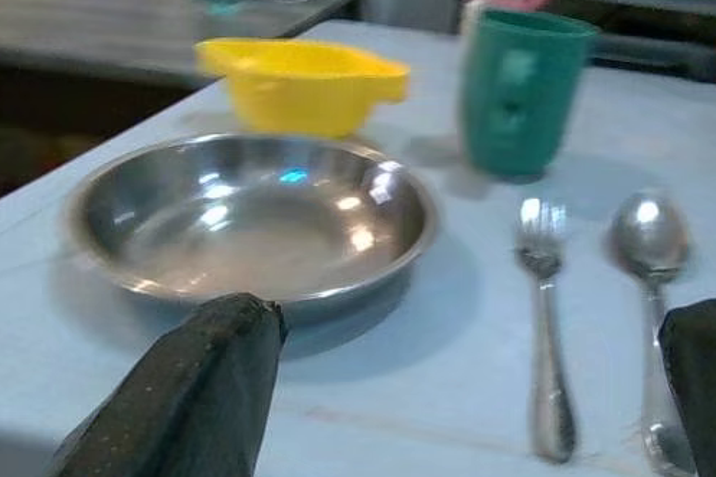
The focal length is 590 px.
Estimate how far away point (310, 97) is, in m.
0.347
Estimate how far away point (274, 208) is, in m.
0.306
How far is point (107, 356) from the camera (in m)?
0.208
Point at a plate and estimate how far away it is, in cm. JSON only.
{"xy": [245, 218], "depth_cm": 29.5}
